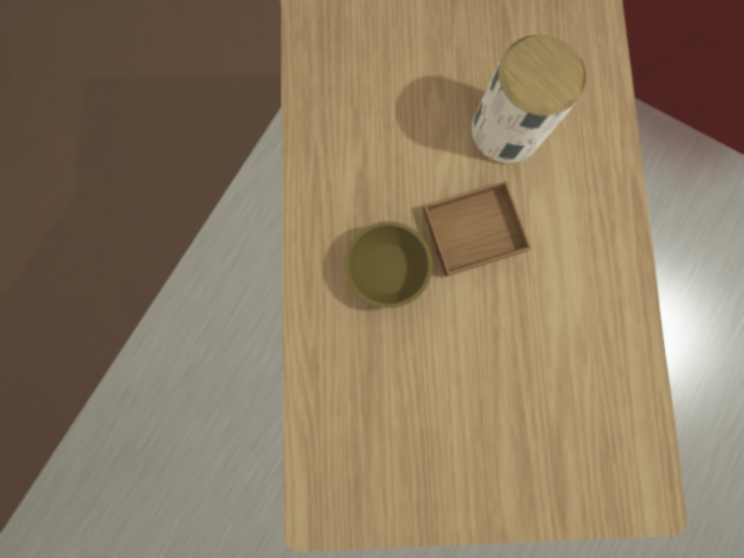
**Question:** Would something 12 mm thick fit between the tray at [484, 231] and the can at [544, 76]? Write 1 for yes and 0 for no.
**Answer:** 1

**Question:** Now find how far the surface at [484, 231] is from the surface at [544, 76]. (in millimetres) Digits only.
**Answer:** 154

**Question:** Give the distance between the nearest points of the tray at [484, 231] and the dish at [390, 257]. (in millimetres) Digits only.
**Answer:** 13

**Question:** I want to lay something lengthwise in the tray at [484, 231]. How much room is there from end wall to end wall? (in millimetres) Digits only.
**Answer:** 83

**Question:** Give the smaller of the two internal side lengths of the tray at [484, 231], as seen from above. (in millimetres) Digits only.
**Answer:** 69

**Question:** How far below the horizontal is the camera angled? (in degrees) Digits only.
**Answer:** 81

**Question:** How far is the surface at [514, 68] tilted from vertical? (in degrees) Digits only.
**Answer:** 90

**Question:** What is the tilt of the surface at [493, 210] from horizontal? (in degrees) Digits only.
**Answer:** 0

